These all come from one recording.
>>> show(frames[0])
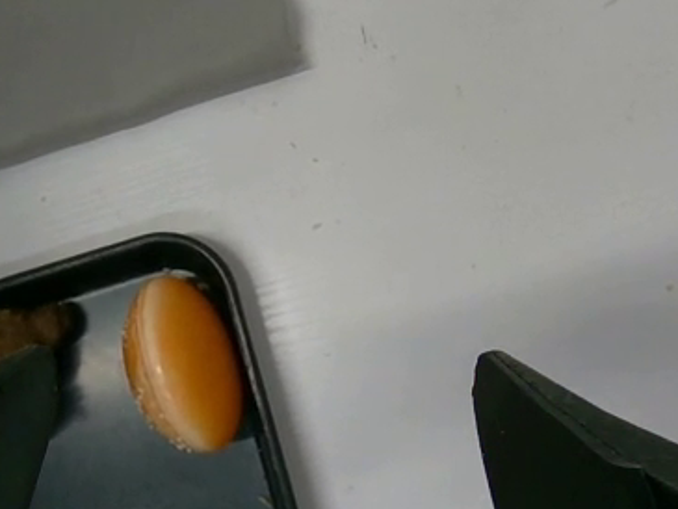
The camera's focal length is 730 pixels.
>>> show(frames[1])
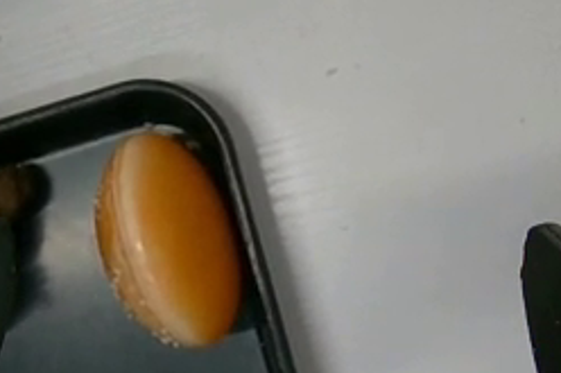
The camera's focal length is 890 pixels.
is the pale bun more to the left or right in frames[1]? left
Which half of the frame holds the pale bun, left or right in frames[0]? left
